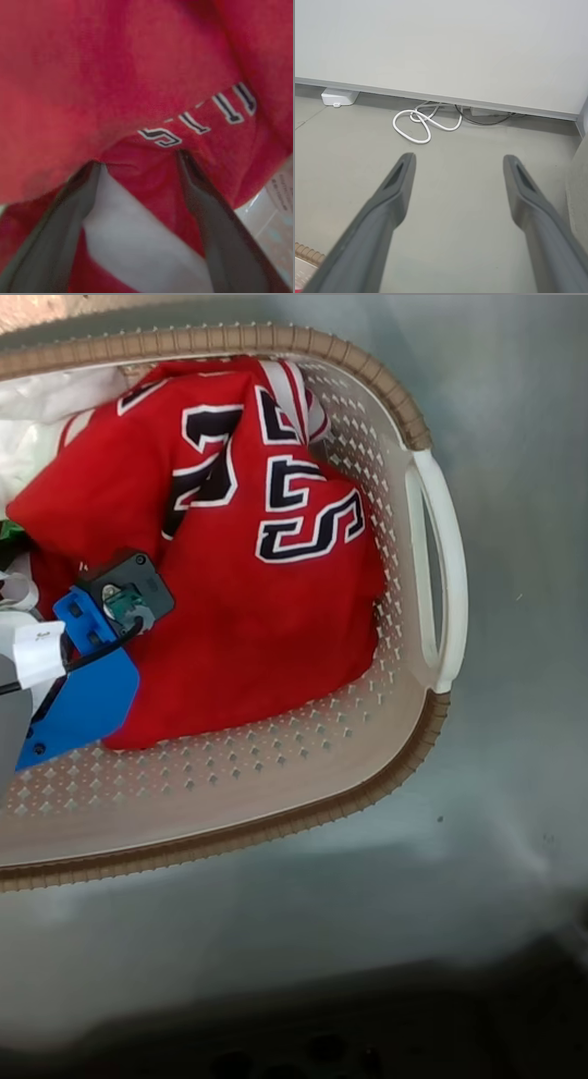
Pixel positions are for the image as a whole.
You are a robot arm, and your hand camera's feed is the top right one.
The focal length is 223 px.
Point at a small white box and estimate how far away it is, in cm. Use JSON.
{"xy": [340, 96], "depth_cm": 67.4}
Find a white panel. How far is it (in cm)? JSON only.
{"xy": [445, 42], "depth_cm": 50.7}
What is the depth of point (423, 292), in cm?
32.7
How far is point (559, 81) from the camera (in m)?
0.513
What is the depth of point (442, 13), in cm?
46.7
